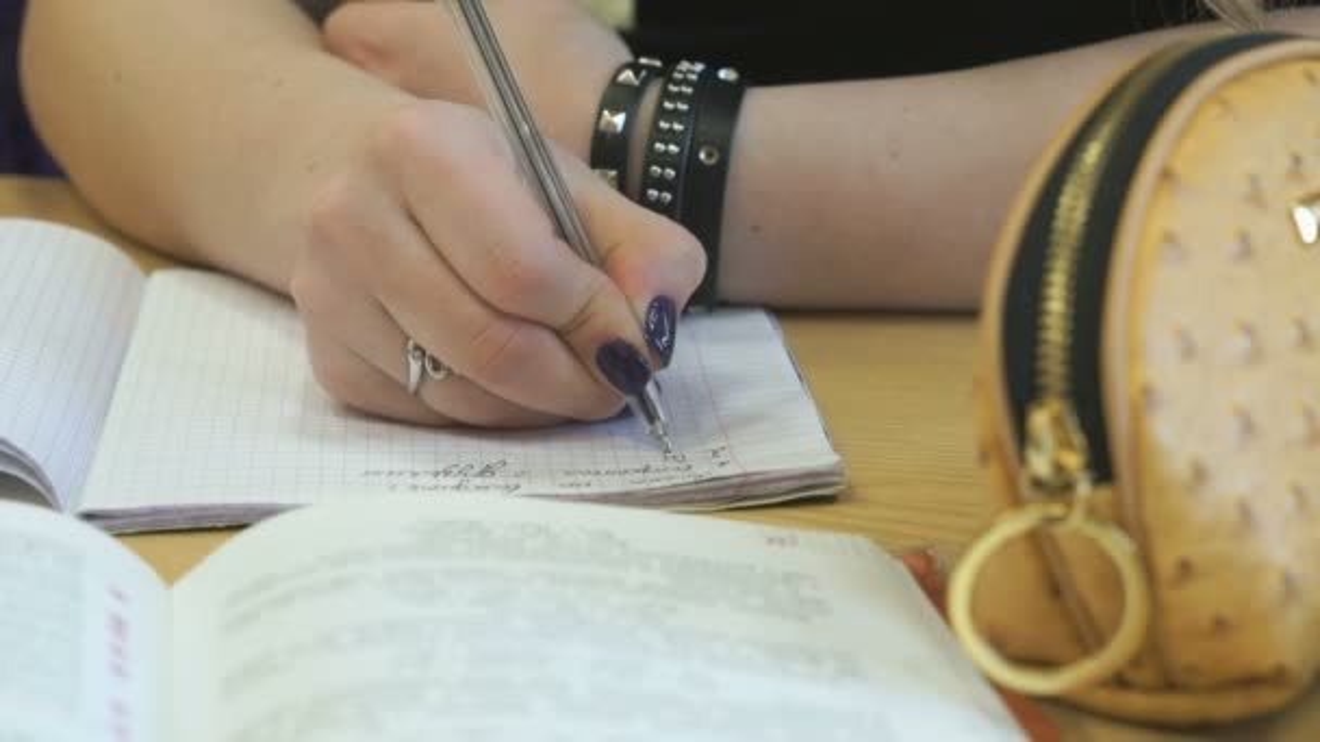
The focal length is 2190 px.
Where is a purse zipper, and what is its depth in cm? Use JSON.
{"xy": [1084, 270], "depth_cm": 37.8}
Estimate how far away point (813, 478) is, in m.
0.476
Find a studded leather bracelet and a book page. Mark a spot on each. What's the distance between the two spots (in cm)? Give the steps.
Studded leather bracelet: at (674, 148), depth ≈ 56.2 cm
Book page: at (311, 448), depth ≈ 49.3 cm
Offset across the image ≈ 11.1 cm
Depth offset = 56.2 - 49.3 = 6.9 cm
Total distance = √(offset across the image² + depth offset²) = √(11.1² + 6.9²) = 13.1 cm
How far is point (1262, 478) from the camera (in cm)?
37.8
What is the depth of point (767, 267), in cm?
58.3
